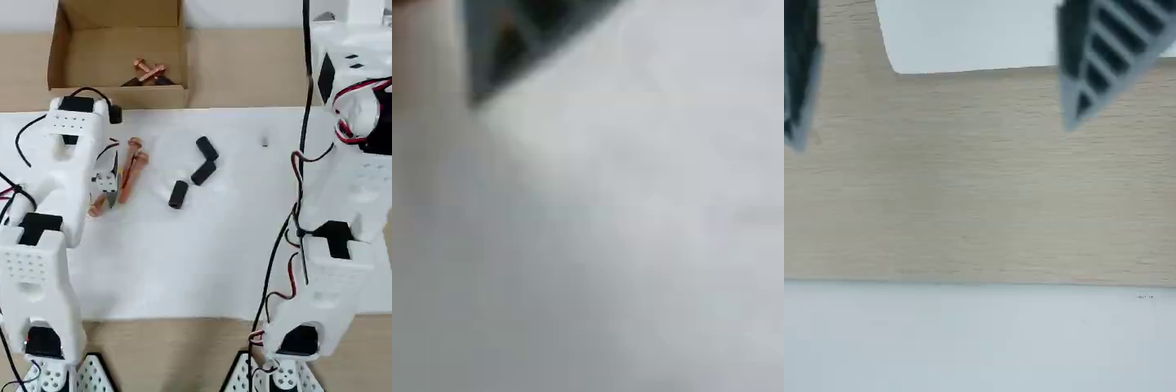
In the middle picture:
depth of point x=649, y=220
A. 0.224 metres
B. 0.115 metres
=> B.
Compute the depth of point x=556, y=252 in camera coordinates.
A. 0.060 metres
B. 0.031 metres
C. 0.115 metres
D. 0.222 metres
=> C.
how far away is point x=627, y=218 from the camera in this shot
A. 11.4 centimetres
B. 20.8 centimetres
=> A.
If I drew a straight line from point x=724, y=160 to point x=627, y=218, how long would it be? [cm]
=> 1.5 centimetres
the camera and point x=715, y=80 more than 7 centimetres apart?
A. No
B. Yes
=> B.
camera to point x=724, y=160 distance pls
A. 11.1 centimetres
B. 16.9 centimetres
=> A.
